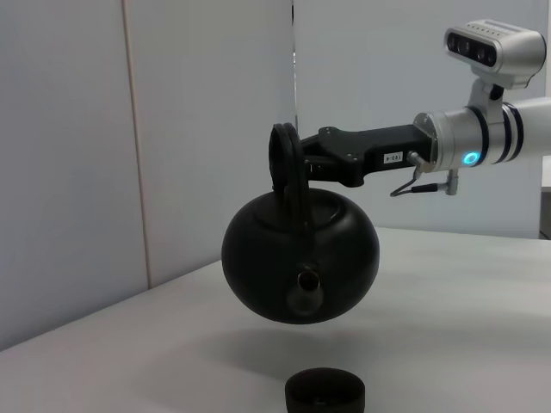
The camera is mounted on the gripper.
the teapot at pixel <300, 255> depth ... 36.7 cm
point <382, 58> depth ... 84.8 cm
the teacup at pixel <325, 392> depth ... 35.2 cm
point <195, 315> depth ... 55.6 cm
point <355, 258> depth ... 37.7 cm
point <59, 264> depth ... 54.8 cm
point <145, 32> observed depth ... 62.6 cm
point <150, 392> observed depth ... 40.1 cm
